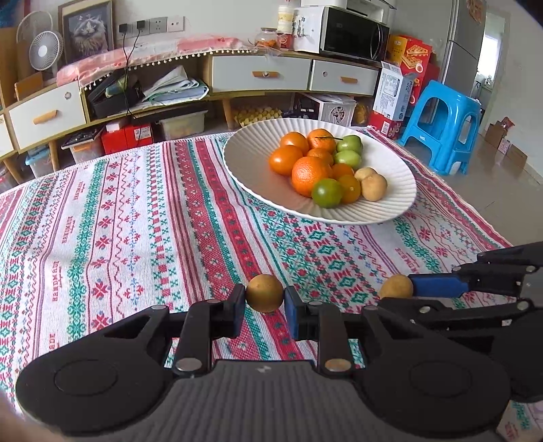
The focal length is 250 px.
[request] How far from the camera would you say the tablecloth @ 118,221 is?
[reply] Approximately 22.1 centimetres.
[request] Guess how far the small tan fruit @ 265,293 is from the lens.
[reply] Approximately 14.2 centimetres.
[request] how far is the tablecloth @ 118,221 from the white ribbed plate @ 251,169 in real life
[reply] Approximately 14.4 centimetres.
[request] Now find how far the small tan fruit @ 265,293 is from the microwave @ 353,34.
[reply] Approximately 134.7 centimetres.
[request] In this picture, how far from the camera is the spot at 293,60?
[reply] Approximately 96.4 centimetres.
[request] How far into the scene is the microwave @ 353,34, counting from the camera?
[reply] Approximately 90.9 centimetres.
